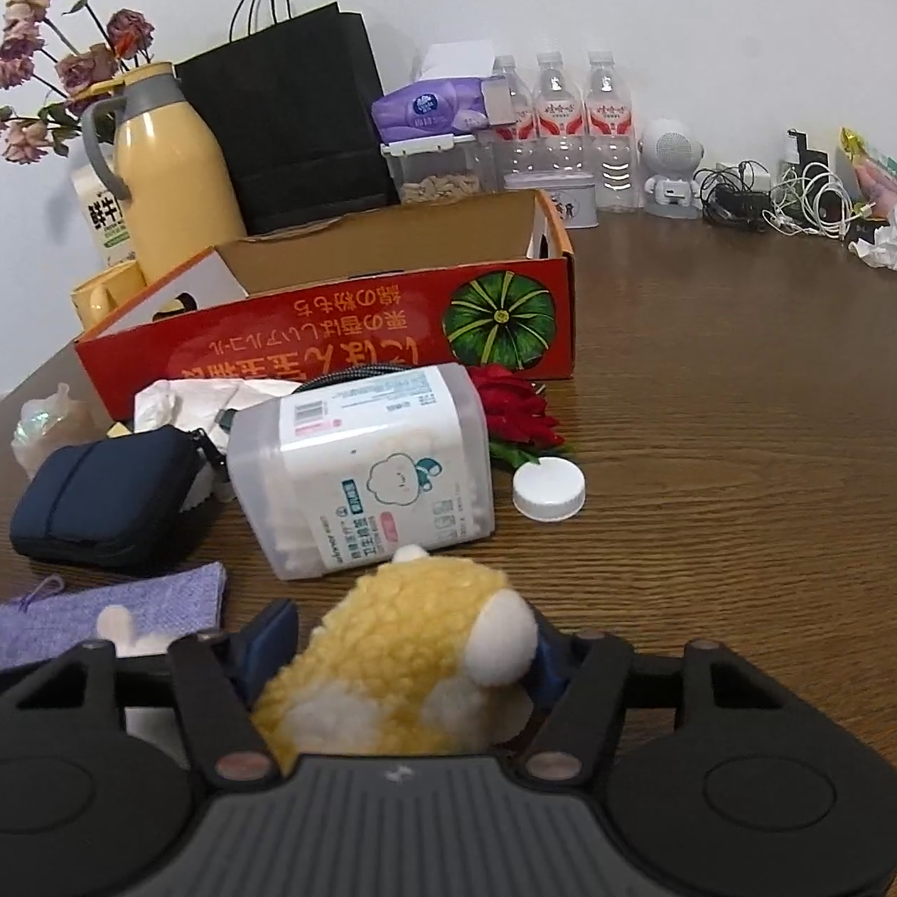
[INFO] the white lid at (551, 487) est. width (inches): 1.1
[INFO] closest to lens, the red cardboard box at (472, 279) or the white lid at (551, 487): white lid
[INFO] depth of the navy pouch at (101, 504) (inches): 8.2
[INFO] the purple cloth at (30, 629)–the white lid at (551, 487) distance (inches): 9.7
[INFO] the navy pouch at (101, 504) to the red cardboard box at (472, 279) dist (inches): 8.1
